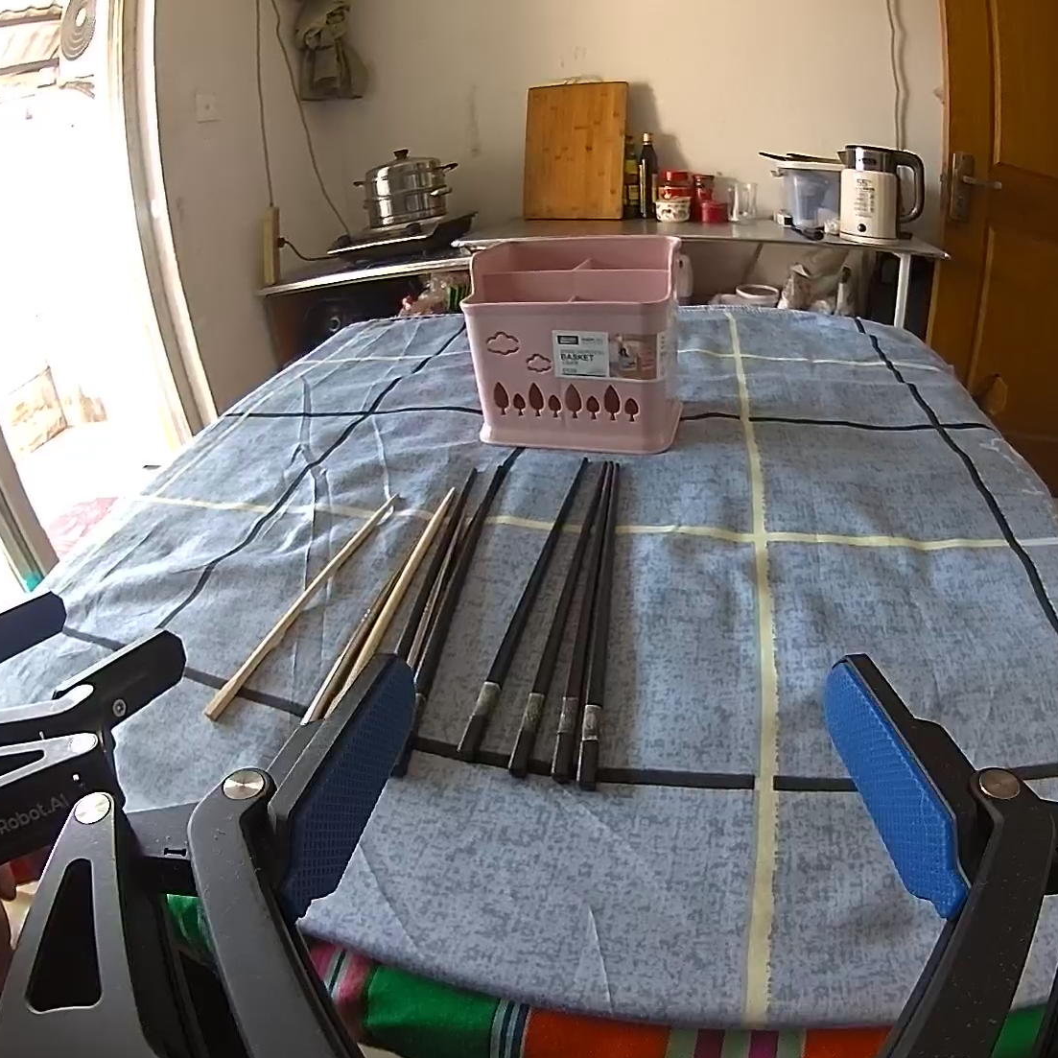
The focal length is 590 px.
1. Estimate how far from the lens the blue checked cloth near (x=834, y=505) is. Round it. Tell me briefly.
I'd say 34 cm.
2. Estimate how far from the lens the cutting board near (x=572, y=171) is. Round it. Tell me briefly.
I'd say 154 cm.
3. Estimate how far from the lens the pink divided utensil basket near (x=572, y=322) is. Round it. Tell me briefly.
I'd say 38 cm.
